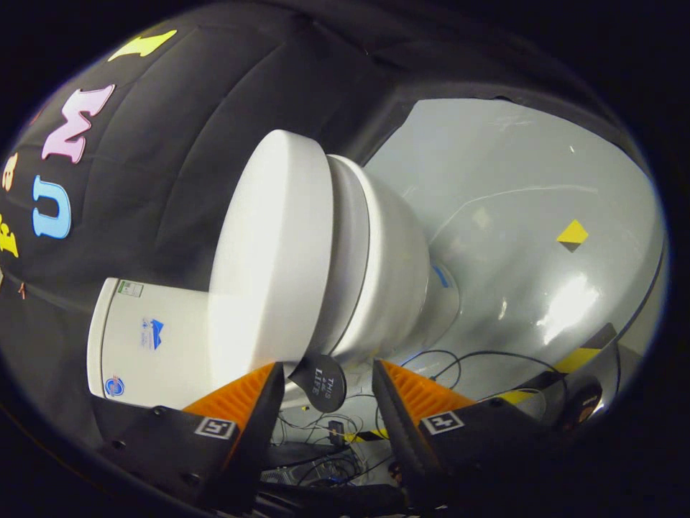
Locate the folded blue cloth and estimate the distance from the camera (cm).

I can't answer that: there isn't a folded blue cloth in the photo.

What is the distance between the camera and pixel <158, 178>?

56.6 centimeters

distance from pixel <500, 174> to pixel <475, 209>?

13.7 centimeters

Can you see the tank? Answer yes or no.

yes

